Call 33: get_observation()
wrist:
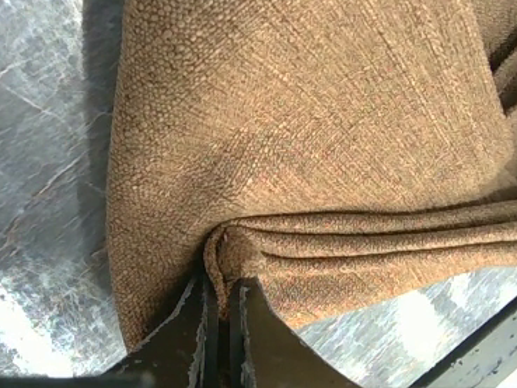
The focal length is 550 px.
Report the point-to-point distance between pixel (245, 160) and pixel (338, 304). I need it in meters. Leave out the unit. 0.07
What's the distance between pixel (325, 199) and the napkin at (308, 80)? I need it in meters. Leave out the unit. 0.04
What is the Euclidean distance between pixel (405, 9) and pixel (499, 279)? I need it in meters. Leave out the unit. 0.23
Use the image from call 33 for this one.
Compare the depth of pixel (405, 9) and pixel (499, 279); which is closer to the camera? pixel (405, 9)
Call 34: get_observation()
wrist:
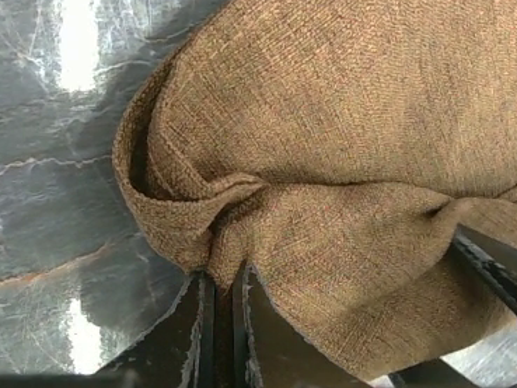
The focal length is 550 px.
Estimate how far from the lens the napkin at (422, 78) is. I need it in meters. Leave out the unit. 0.17
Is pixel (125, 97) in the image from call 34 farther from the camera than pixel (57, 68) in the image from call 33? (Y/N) Y
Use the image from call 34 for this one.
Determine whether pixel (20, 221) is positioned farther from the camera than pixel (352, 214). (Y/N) N
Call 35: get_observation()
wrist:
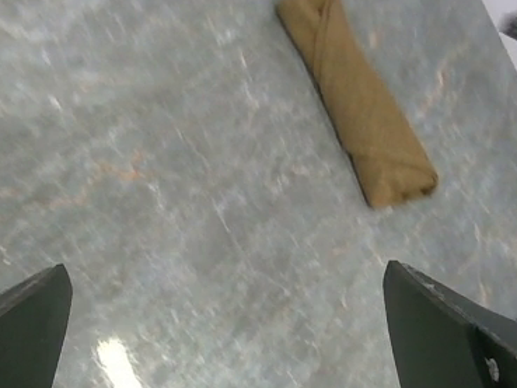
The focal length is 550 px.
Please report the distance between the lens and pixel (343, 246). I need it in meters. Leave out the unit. 0.54
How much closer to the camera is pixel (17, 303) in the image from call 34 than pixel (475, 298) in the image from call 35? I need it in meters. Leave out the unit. 0.49
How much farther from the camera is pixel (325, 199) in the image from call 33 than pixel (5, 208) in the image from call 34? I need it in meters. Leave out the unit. 0.04
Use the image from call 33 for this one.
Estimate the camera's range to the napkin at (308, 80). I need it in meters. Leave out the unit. 0.13
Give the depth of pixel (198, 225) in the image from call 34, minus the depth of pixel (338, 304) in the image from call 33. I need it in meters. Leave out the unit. -0.04
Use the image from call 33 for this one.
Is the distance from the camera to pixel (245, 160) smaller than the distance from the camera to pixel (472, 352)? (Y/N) Y
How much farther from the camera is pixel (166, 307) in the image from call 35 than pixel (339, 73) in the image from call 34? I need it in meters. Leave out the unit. 0.28
